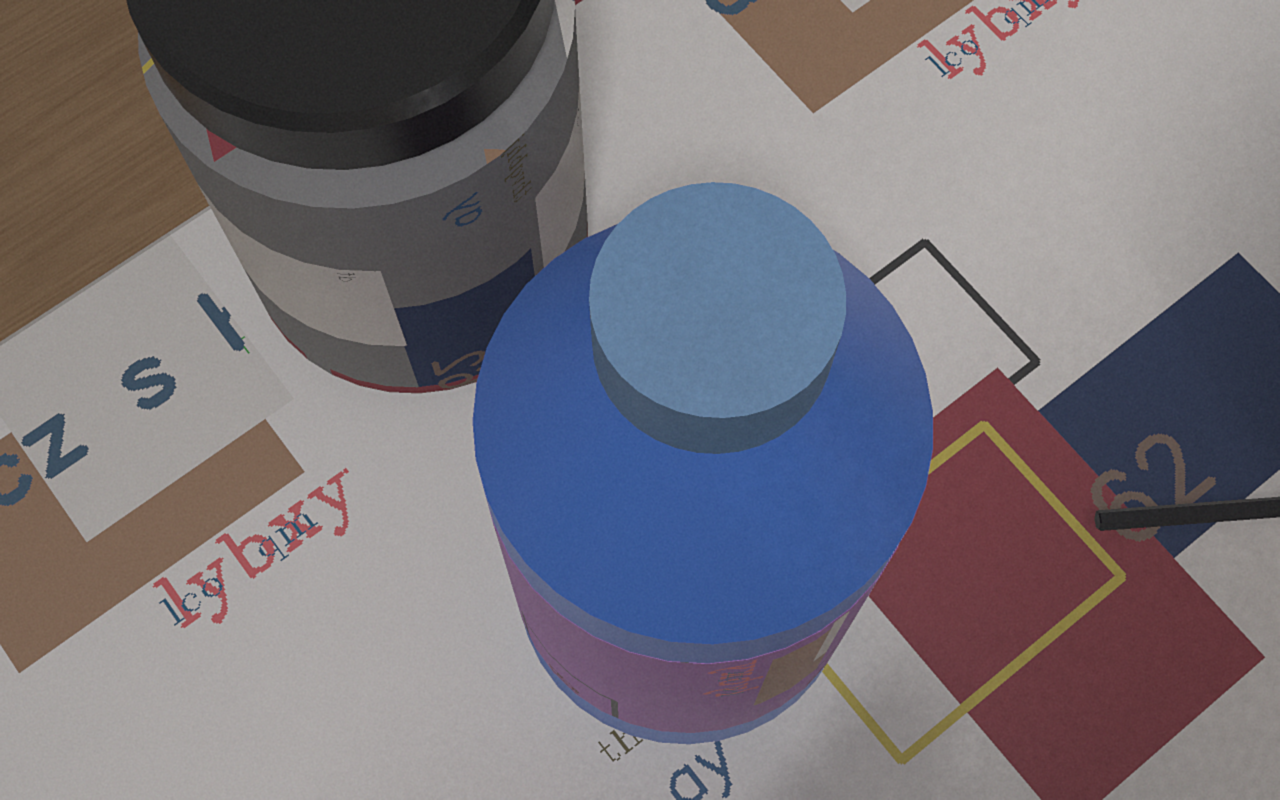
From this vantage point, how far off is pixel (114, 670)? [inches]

~12.0 inches

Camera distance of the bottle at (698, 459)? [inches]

~7.7 inches

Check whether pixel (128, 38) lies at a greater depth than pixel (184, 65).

yes

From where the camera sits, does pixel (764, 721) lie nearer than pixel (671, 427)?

no

